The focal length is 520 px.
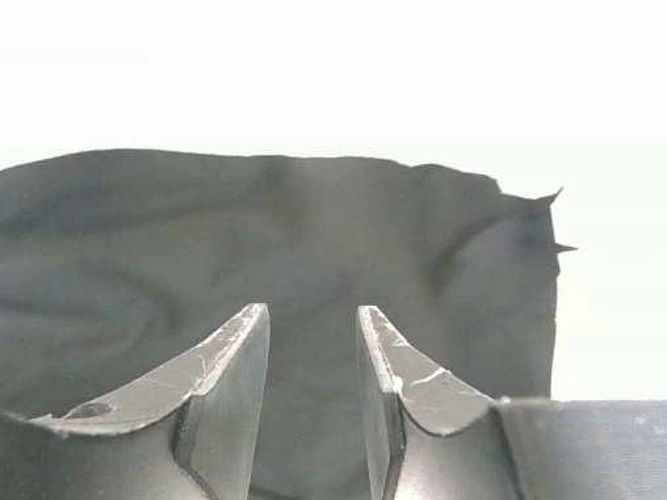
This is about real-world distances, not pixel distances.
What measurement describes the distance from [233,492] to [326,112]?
32.7 centimetres

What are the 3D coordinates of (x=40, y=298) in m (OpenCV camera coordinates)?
(-0.169, 0.028, 0.295)

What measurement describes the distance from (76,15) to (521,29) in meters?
0.35

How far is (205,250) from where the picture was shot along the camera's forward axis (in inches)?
12.79

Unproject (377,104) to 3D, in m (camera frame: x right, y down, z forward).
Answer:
(0.034, -0.114, 0.403)

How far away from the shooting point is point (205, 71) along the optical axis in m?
0.36

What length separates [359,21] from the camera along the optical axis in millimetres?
403

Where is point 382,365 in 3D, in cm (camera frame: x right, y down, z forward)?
(0.9, 2.2, 9.6)

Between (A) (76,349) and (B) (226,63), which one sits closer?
(A) (76,349)

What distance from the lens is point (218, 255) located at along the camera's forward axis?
0.33 metres

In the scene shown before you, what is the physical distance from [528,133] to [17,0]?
39.4cm

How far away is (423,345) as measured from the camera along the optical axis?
346mm

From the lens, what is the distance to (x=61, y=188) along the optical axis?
31.3 centimetres

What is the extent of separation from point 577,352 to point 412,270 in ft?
0.67

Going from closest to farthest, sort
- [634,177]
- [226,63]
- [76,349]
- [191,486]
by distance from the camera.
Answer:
1. [191,486]
2. [76,349]
3. [226,63]
4. [634,177]

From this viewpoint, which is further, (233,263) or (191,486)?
(233,263)

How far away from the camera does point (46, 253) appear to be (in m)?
0.30

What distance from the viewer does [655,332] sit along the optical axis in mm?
480

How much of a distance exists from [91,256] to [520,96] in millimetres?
364

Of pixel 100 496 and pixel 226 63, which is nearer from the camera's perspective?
pixel 100 496

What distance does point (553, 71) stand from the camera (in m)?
0.46

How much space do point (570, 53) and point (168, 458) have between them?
0.51 metres

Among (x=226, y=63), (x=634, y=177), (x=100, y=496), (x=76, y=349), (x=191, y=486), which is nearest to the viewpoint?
(x=100, y=496)
